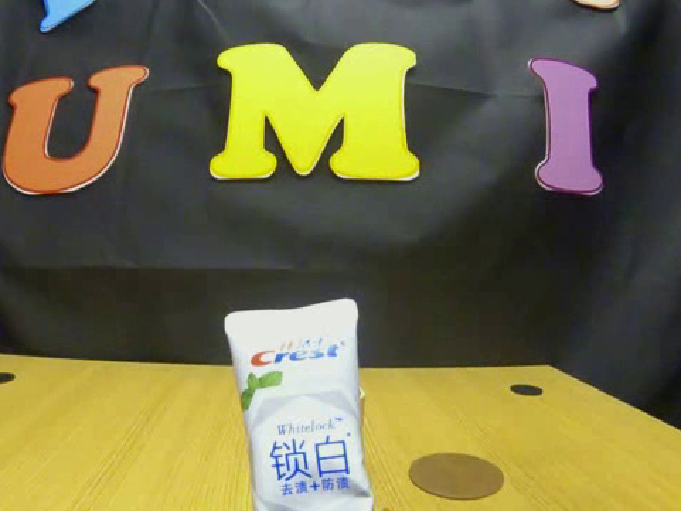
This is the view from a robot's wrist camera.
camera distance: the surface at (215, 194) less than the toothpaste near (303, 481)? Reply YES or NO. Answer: NO
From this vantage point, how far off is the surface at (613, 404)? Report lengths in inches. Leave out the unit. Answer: 24
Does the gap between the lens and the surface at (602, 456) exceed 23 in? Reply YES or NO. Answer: NO
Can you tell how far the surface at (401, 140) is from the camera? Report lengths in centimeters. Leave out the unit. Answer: 73
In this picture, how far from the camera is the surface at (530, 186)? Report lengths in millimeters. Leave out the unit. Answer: 735
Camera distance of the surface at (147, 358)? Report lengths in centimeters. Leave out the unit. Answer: 70
